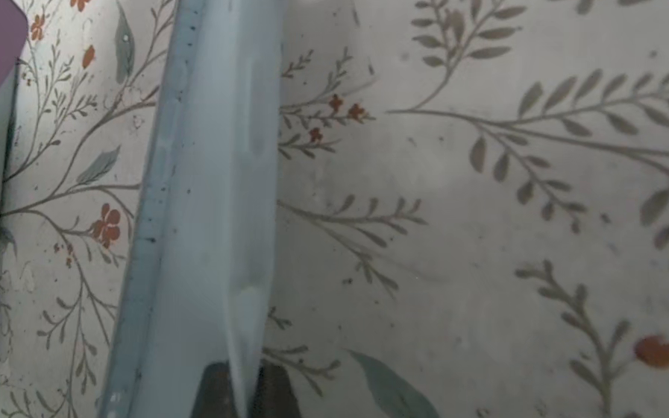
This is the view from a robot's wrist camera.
Prompt: How far is the surface at <387, 402> from where the picture was taken (inches)? Roughly is fine. Say it as you would aloud.
Response: five inches

Prompt: Measure the surface at <289, 171> to the surface at <395, 356>, straight line. Give it in inches. Roughly is fine. Say it as you would aloud.
Response: two inches

Prompt: Quick one: depth of the surface at <352, 214> (inches)? Roughly is fine. Say it as you would aloud.
Response: five inches

Prompt: Of the surface at <289, 171> and the surface at <76, 305>, which is a longer way from the camera?
Response: the surface at <76, 305>

